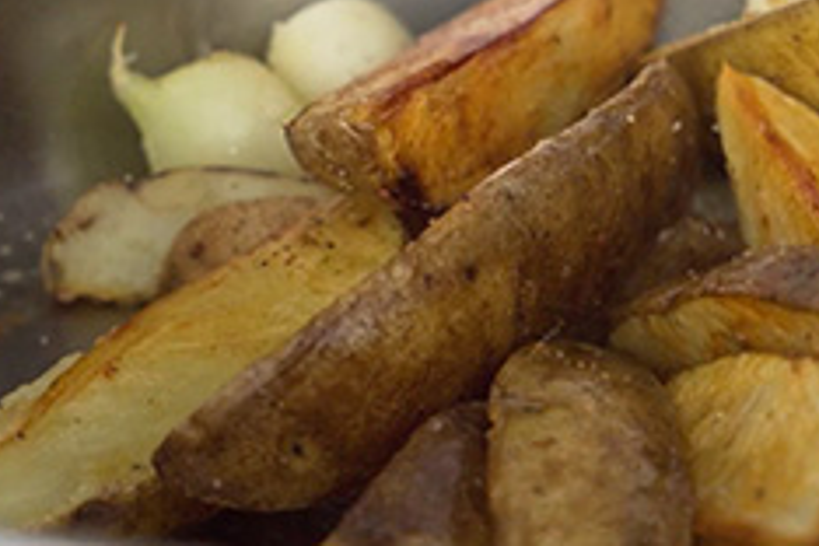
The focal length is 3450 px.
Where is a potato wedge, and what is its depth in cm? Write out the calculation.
Pixel: (446, 309)
Opposite edges: (201, 498), (698, 120)
Size in pixels = √((698 − 201)² + (498 − 120)²) = 624 px
Actual size ≈ 7.7 cm
Depth = focal length × actual size / size in pixels = 3450 × 7.7 / 624 = 42.6 cm
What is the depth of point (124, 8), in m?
0.57
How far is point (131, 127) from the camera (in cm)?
56.9
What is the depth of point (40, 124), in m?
0.56
